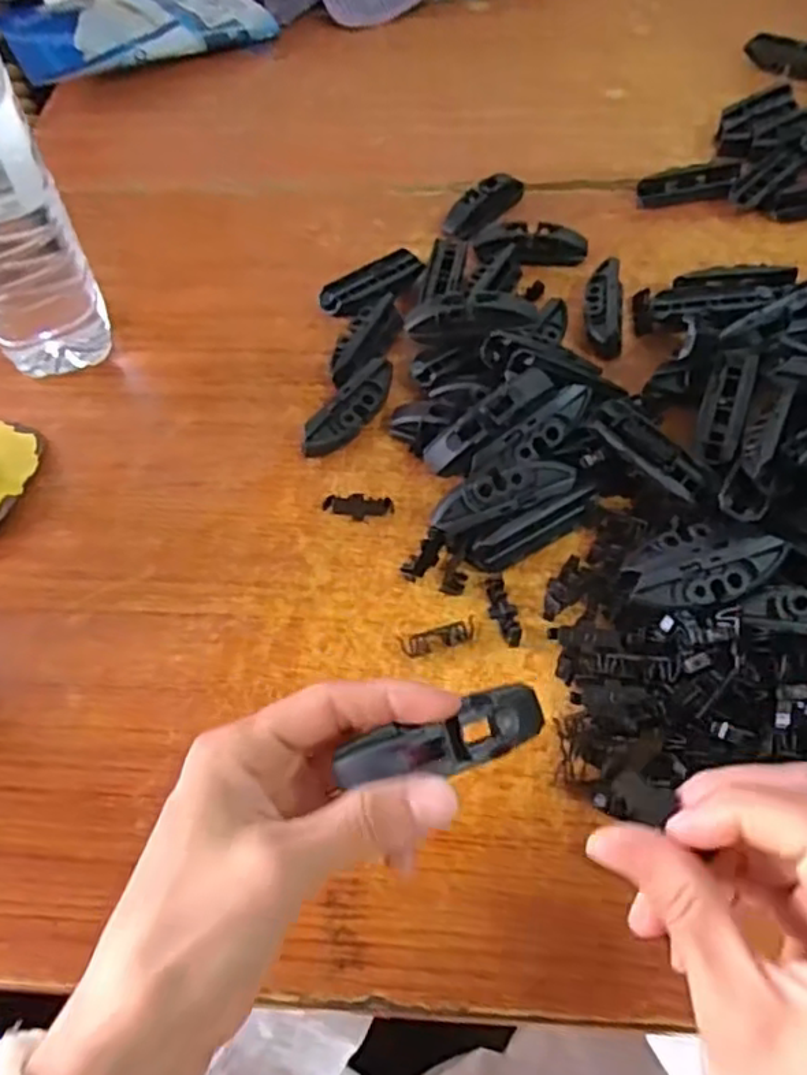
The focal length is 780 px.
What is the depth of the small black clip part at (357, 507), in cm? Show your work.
Opposite edges: (321, 507), (394, 507)
Physical size ~ 3.8 cm
Size in pixels = 394 - 321 = 73 px
Distance from the camera = focal length * physical size / size in pixels = 780 * 3.8 / 73 = 40.6 cm
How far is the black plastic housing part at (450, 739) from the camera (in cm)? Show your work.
Opposite edges: (336, 781), (541, 706)
Physical size ~ 7.0 cm
Size in pixels = sqrt((541 - 336)**2 + (781 - 706)**2) = 218 px
Distance from the camera = focal length * physical size / size in pixels = 780 * 7.0 / 218 = 25.0 cm
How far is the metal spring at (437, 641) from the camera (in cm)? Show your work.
Opposite edges: (401, 649), (475, 628)
Physical size ~ 3.5 cm
Size in pixels = sqrt((475 - 401)**2 + (649 - 628)**2) = 77 px
Distance from the camera = focal length * physical size / size in pixels = 780 * 3.5 / 77 = 35.5 cm
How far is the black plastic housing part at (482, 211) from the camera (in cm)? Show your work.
Opposite edges: (441, 233), (518, 179)
Physical size ~ 6.3 cm
Size in pixels = sqrt((518 - 441)**2 + (233 - 179)**2) = 94 px
Distance from the camera = focal length * physical size / size in pixels = 780 * 6.3 / 94 = 52.3 cm
